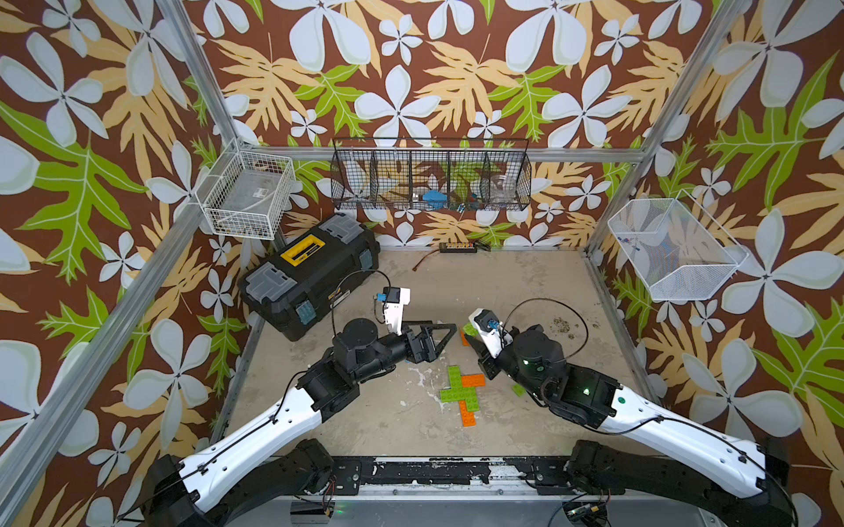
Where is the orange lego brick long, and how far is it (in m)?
(468, 418), 0.842 m
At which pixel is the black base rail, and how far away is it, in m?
(547, 476), 0.758 m
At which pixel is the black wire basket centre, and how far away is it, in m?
(398, 173), 1.004 m
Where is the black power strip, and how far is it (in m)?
(443, 248), 1.226 m
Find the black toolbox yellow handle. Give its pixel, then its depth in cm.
(287, 292), 88.4 cm
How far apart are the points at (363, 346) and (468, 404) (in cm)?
46.5
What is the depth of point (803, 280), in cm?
55.6
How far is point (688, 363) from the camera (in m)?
0.804
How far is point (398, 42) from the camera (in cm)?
74.6
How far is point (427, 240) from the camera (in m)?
1.251
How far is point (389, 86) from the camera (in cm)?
82.2
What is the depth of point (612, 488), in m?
0.623
